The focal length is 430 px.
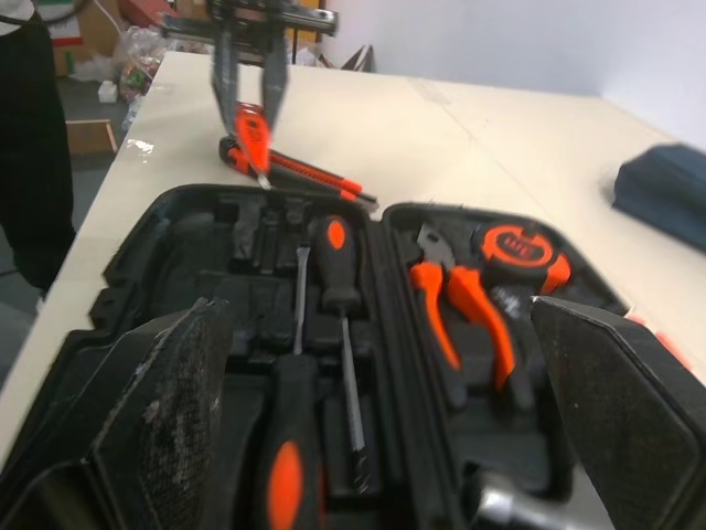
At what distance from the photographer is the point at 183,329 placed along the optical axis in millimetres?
75

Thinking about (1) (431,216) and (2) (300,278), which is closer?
(2) (300,278)

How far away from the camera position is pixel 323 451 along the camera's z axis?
6.60 inches

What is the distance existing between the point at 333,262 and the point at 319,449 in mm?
106

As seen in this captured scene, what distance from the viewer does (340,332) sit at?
0.689 ft

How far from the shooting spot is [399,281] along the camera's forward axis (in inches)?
9.47

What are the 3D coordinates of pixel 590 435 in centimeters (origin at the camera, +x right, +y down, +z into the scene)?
(4.2, 3.0, 7.6)

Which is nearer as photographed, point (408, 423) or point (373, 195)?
point (408, 423)

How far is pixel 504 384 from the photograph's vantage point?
0.679 ft

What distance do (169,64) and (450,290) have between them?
0.522 m

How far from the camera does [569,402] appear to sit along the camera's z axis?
8.3 cm

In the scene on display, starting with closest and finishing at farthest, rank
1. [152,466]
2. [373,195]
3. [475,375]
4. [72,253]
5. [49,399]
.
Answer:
[152,466], [49,399], [475,375], [72,253], [373,195]

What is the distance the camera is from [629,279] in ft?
1.122

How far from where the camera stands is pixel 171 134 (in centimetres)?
40.6

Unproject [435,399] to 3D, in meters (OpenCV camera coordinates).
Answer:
(0.034, 0.057, 0.184)

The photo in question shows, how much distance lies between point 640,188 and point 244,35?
39.5 centimetres

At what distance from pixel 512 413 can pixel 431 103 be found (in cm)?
51.8

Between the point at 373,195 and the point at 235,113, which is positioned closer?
the point at 235,113

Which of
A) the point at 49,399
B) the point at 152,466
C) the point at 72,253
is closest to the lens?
the point at 152,466

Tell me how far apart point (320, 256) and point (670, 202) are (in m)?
0.367

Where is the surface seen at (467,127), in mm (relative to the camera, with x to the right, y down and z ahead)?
(146, -178, 559)

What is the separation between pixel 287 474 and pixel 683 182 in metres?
0.441

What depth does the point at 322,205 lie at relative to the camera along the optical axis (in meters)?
0.295
